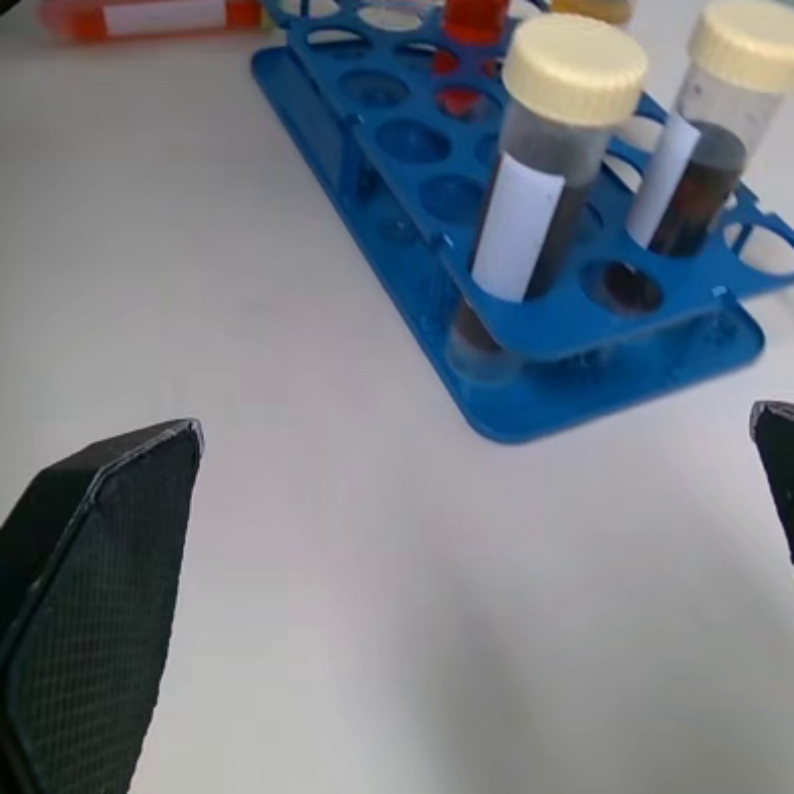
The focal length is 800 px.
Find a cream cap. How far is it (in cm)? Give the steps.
Position in the image: (571, 67)
Edge pixels: (511, 49), (639, 92)
Size in pixels = sqrt((639 - 511)**2 + (92 - 49)**2) = 135 px
True size ~ 3.2 cm
Depth = focal length * true size / size in pixels = 800 * 3.2 / 135 = 19.0 cm
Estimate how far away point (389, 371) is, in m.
0.274
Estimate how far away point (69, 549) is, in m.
0.065
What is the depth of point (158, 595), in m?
0.084
